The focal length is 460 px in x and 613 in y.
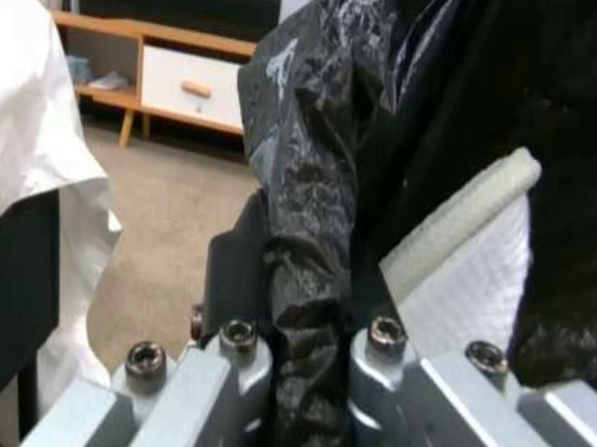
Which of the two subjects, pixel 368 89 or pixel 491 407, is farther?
pixel 368 89

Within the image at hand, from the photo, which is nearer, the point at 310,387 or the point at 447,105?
the point at 310,387

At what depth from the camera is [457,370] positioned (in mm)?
83

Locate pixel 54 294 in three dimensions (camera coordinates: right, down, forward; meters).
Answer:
(-0.320, 0.070, 0.567)

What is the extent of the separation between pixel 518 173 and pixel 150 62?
1847mm

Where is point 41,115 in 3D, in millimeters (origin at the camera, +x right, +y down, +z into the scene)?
(-282, -89, 473)

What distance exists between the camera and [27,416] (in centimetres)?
59.5

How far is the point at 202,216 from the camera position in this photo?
4.886ft

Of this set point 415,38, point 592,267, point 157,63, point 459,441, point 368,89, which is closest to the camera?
point 459,441

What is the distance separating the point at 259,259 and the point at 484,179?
80 mm

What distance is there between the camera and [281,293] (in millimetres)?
100

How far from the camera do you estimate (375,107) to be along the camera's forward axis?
13.0 centimetres

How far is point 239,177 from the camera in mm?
1892

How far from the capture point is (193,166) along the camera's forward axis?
1887mm

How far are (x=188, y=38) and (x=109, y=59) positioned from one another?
1.618ft

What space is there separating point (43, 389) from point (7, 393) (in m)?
0.048

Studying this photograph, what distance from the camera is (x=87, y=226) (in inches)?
22.28

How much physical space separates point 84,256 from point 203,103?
128.8cm

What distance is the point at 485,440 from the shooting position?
7.1 cm

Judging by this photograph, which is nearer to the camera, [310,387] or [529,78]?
[310,387]

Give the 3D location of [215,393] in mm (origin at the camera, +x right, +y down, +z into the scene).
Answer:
(-14, 22, 77)

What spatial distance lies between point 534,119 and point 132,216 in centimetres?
133.1

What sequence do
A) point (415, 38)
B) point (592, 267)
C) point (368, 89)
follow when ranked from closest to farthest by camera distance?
point (368, 89)
point (415, 38)
point (592, 267)
